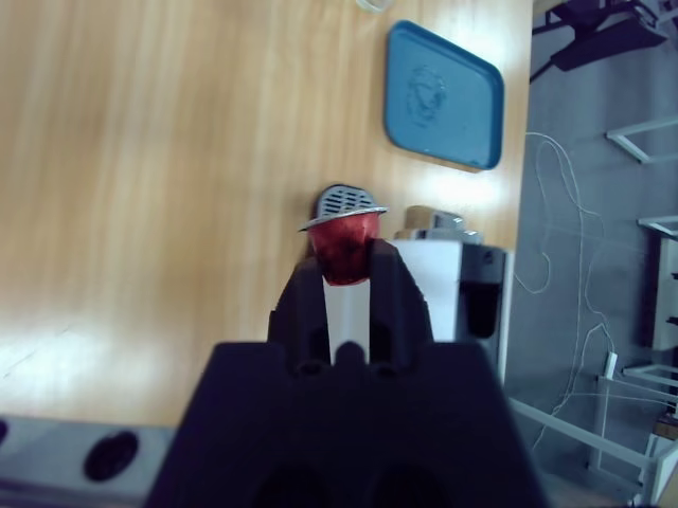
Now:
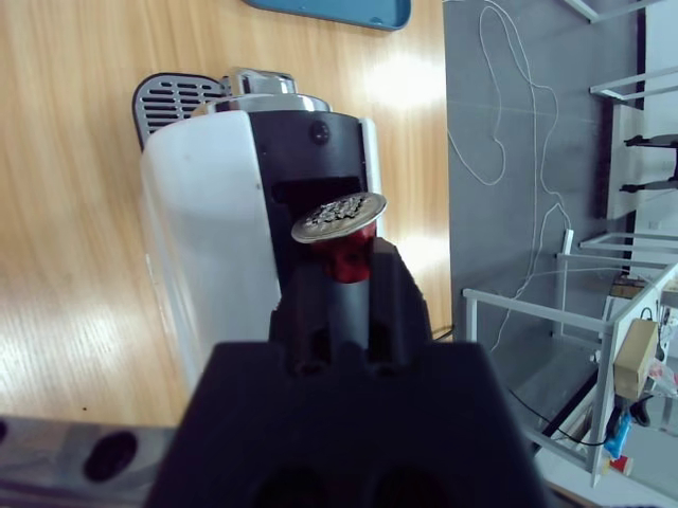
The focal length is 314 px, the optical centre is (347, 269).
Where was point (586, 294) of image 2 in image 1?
[627, 428]
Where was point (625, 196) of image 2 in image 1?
[672, 328]
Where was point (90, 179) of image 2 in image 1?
[273, 242]
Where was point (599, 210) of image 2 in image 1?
[644, 338]
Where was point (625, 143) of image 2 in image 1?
[673, 276]
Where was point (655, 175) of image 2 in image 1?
out of view
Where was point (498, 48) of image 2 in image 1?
[551, 175]
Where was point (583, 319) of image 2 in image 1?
[623, 450]
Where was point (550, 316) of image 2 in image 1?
[587, 441]
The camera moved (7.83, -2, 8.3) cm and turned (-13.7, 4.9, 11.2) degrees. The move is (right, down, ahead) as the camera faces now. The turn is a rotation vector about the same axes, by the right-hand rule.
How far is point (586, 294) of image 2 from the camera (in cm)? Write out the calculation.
In image 1: (627, 428)
Lens distortion: too large to triangulate
Depth: about 303.5 cm
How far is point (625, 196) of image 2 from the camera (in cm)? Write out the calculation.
In image 1: (672, 328)
Lens distortion: too large to triangulate
Depth: about 309.5 cm
